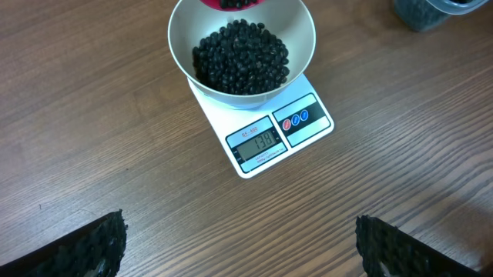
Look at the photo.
### what correction lines the end effector up with the bowl near x=196, y=20? horizontal and vertical
Give it in mm.
left 66 mm, up 69 mm

### How should I move, left or right, to get my gripper in line with the scale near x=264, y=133?
right

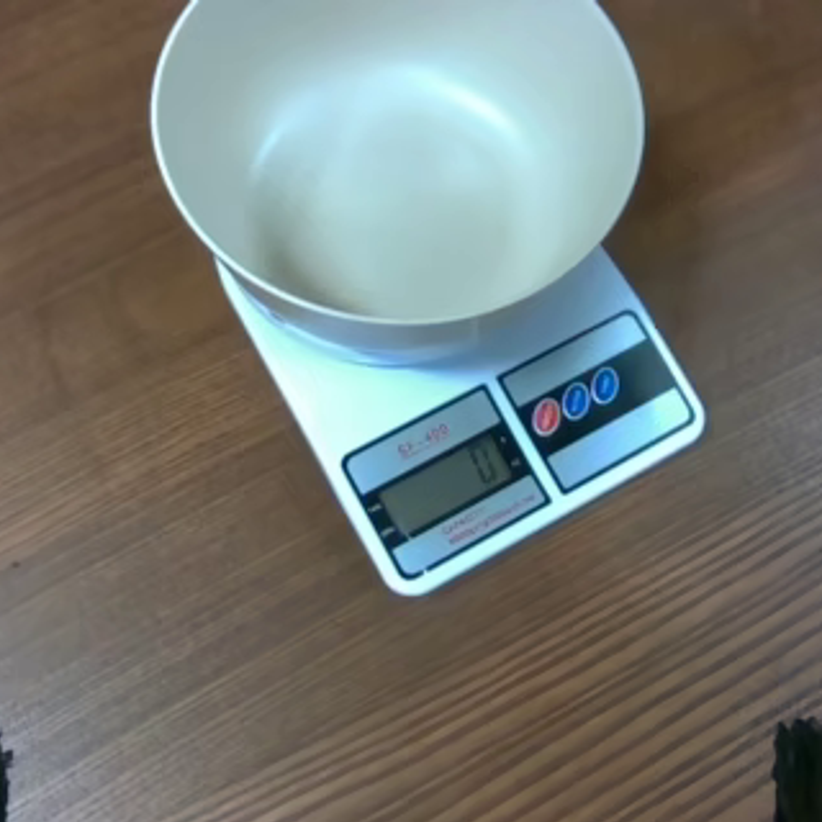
### How should I move, left or right, to get my gripper in line with the scale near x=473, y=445?
right

